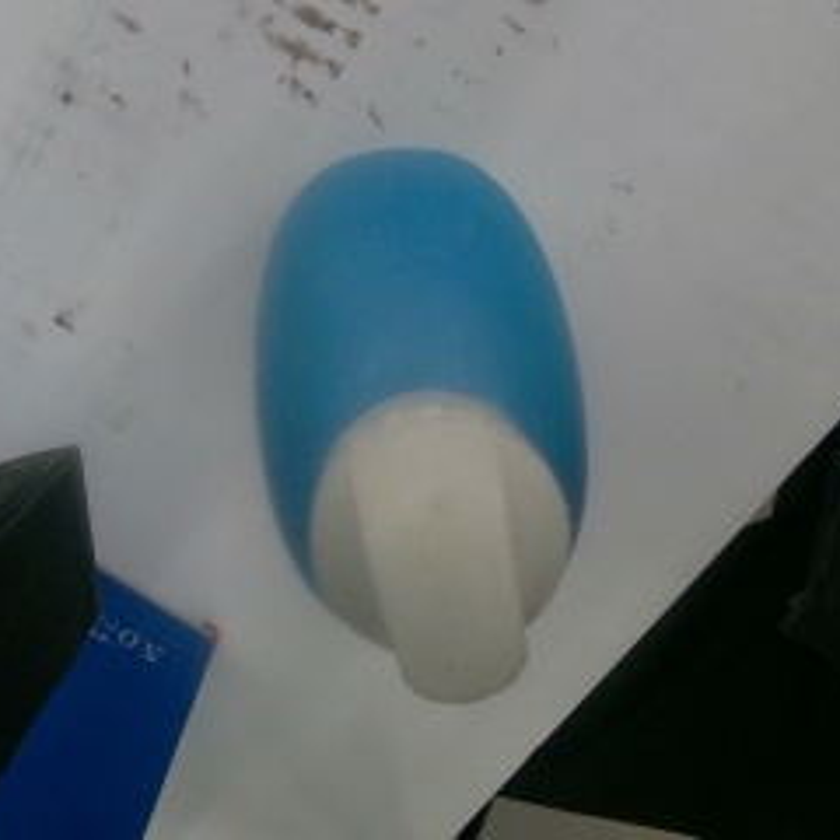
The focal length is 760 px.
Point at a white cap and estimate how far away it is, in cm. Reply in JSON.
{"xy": [439, 530], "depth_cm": 8.6}
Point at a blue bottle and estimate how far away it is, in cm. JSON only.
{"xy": [418, 393], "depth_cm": 10.3}
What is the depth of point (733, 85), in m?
0.253
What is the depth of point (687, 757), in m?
0.340
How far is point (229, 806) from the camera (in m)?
0.337
